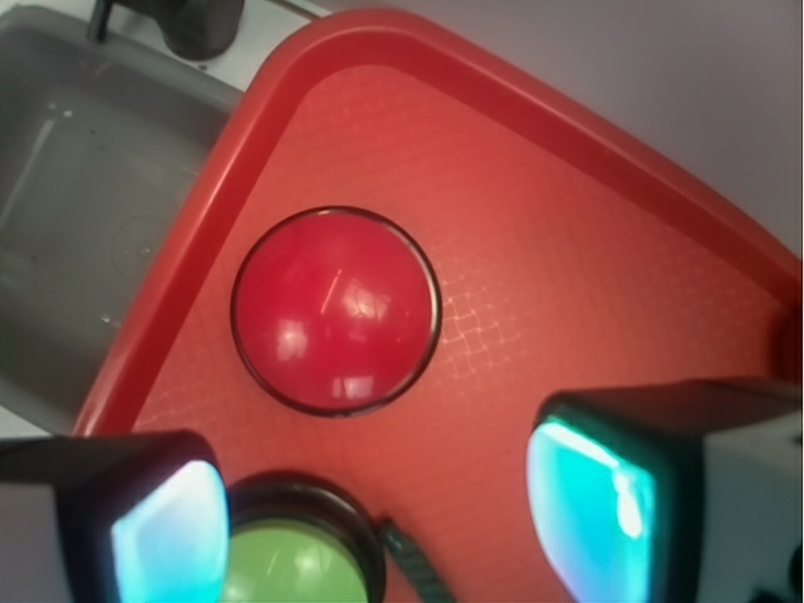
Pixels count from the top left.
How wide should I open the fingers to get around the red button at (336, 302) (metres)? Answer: 0.076 m
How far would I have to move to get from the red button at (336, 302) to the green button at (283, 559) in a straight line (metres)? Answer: 0.094 m
